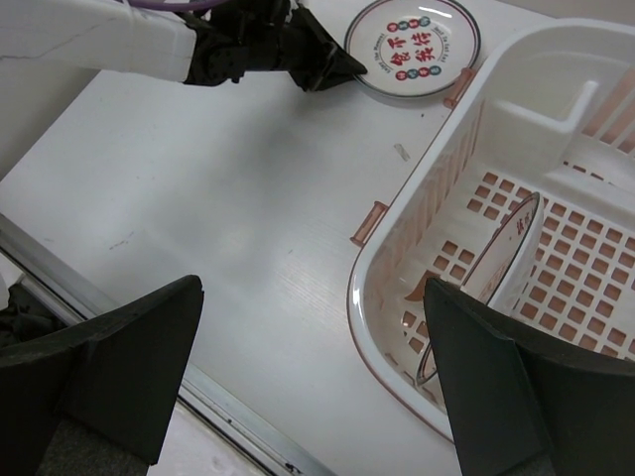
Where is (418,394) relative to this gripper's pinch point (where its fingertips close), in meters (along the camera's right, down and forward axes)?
(0.073, 0.097, 0.135)

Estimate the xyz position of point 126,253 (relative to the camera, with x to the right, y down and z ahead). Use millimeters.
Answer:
(-284, 26, 550)

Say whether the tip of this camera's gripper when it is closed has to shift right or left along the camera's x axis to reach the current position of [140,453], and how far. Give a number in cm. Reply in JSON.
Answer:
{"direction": "left", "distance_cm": 4.3}

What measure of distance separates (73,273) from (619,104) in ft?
2.36

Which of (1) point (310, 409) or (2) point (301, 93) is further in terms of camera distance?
(2) point (301, 93)

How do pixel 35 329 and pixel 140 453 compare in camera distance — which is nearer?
pixel 140 453

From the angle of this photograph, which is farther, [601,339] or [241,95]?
[241,95]

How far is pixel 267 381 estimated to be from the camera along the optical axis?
1.516 ft

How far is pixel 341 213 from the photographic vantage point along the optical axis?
522mm

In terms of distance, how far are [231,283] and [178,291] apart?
1.297ft

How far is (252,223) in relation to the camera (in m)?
0.54

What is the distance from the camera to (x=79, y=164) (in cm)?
61.8

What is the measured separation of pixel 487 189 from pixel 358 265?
25.7 cm

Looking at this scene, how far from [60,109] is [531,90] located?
729mm

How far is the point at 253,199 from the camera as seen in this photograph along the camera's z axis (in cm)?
54.9

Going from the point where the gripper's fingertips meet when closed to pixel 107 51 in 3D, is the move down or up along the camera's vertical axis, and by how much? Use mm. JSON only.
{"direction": "up", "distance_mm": 175}

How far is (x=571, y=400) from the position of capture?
0.06m

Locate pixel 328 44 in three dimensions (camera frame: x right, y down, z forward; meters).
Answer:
(0.003, -0.250, 0.507)

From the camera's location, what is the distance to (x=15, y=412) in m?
0.06

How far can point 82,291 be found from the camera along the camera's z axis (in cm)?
54.0

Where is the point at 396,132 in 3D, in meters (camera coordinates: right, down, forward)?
(0.099, -0.146, 0.552)

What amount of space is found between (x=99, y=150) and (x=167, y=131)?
116 mm

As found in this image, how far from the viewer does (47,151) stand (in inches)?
25.11

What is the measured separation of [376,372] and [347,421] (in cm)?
17.5

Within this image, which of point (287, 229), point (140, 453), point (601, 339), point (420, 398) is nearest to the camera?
point (140, 453)

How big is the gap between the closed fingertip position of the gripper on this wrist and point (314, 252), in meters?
0.36

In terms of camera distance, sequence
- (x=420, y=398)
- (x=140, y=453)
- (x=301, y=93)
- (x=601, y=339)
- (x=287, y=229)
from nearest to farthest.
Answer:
1. (x=140, y=453)
2. (x=420, y=398)
3. (x=601, y=339)
4. (x=287, y=229)
5. (x=301, y=93)
